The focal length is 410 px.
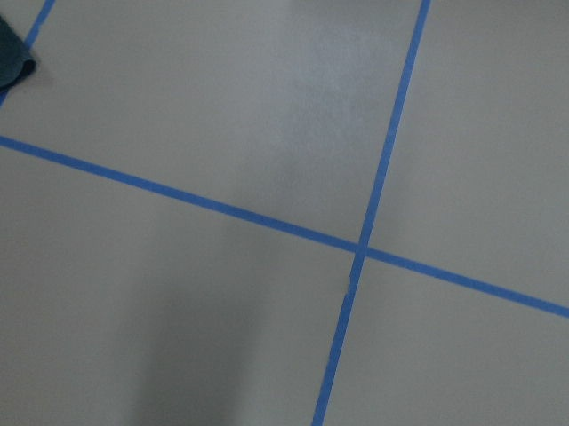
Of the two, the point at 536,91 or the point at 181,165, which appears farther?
the point at 536,91

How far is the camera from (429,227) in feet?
1.37

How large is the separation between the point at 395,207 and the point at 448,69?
0.570 feet

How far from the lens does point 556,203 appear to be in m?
0.43

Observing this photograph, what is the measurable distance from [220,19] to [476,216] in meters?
0.35

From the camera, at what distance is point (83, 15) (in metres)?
0.45

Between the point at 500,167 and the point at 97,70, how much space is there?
0.44 meters

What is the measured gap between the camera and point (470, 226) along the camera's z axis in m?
0.42

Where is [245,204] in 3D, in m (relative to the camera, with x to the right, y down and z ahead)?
(-0.040, -0.007, 0.413)

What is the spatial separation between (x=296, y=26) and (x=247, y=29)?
5.5 cm

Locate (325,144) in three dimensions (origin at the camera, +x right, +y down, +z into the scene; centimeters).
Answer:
(4.2, -7.1, 43.2)

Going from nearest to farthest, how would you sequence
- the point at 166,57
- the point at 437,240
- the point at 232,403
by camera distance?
the point at 232,403
the point at 437,240
the point at 166,57

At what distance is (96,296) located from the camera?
38.5 centimetres

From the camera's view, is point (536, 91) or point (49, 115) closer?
point (49, 115)

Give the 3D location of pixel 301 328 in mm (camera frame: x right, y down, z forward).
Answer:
(15, 111, 389)

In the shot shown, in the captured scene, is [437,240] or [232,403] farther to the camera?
[437,240]

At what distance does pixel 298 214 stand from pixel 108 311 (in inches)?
7.96

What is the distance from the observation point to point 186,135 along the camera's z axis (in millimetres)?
425

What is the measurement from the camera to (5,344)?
1.219 ft

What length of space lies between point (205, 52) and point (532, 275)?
0.41m

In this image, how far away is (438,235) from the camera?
1.367 ft

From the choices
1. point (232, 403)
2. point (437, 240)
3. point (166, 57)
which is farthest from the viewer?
point (166, 57)

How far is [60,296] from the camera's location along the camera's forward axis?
383 mm
